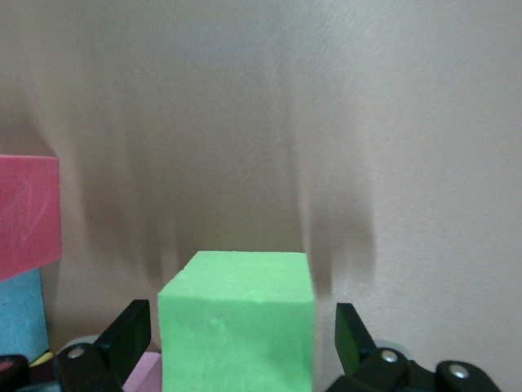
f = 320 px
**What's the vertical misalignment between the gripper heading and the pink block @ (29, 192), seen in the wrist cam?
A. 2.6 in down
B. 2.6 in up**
B. 2.6 in up

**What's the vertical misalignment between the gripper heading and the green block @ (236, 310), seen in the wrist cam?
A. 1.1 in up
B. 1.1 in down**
A. 1.1 in up

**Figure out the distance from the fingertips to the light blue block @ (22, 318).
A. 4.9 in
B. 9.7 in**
A. 4.9 in

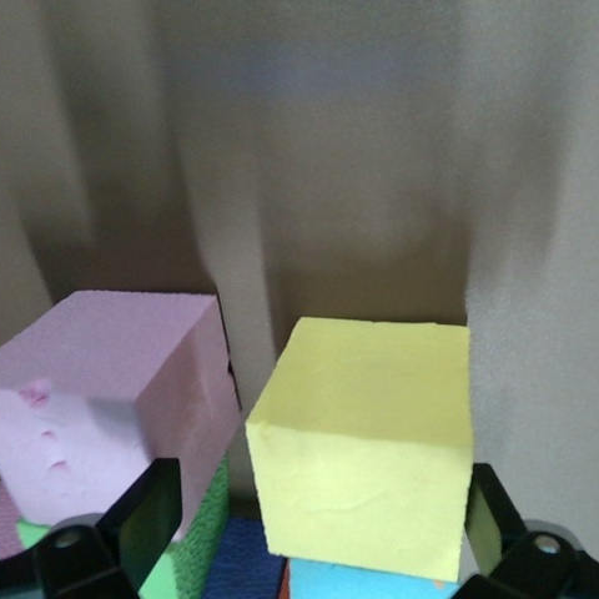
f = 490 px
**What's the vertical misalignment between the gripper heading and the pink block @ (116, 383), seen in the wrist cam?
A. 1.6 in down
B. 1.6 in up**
B. 1.6 in up

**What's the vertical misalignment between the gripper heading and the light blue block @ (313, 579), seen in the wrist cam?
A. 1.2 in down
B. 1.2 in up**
A. 1.2 in down

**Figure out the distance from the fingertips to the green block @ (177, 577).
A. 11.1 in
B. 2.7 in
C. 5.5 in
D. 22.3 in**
B. 2.7 in

